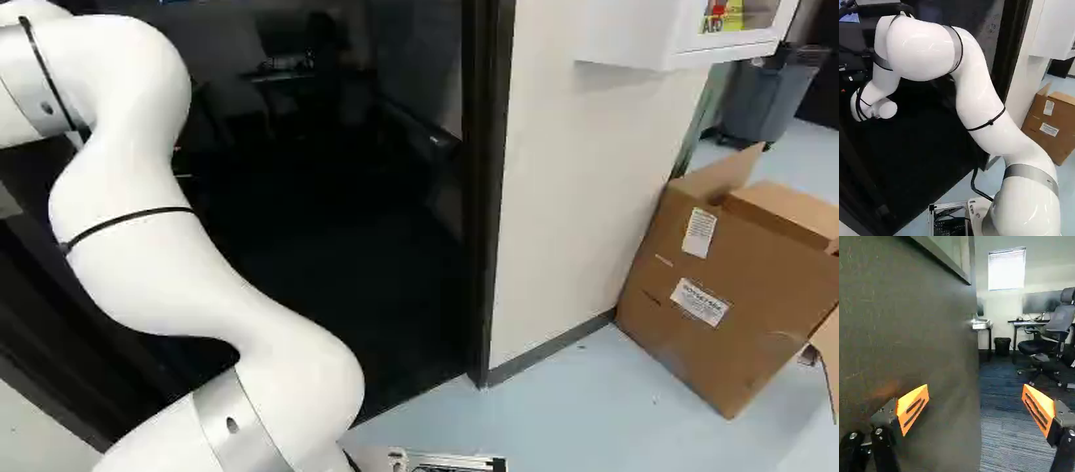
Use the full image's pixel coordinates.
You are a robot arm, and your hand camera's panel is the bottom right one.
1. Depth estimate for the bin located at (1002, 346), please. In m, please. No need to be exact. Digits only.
2.7
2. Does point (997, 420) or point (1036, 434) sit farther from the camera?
point (997, 420)
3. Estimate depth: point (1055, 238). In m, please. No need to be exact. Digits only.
2.0
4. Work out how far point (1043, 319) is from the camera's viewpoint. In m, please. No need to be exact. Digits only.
2.4
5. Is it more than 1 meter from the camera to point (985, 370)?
Yes
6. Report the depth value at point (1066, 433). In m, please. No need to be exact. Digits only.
0.1
